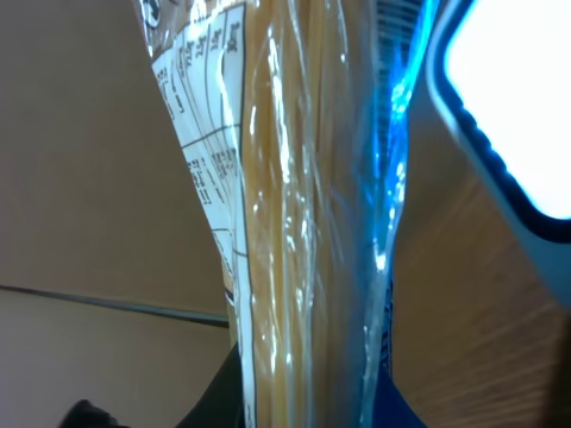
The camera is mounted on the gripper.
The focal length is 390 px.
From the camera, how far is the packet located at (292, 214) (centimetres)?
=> 6.1 centimetres.
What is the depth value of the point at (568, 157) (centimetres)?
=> 9.6 centimetres.
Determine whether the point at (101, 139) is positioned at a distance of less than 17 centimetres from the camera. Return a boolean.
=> False
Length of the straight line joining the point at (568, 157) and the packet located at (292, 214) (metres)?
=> 0.083 metres.
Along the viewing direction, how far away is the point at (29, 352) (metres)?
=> 0.680 metres.
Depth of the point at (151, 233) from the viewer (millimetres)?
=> 415 millimetres.
